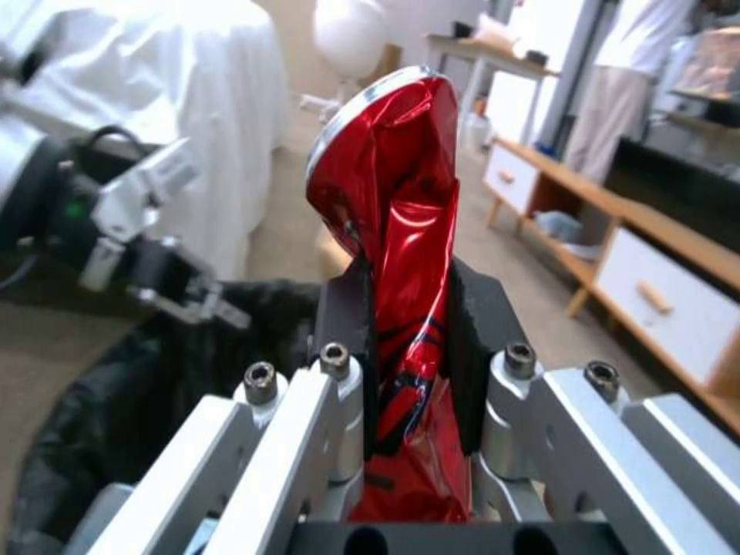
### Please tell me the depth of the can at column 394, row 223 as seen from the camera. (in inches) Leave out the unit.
4.2

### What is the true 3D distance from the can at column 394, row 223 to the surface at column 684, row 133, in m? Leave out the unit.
3.025

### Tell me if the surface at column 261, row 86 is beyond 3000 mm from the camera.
No.

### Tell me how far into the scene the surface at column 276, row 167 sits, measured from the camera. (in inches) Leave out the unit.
74.4

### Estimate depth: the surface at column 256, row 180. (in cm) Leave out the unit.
119.3

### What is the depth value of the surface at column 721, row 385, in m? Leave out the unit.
1.010

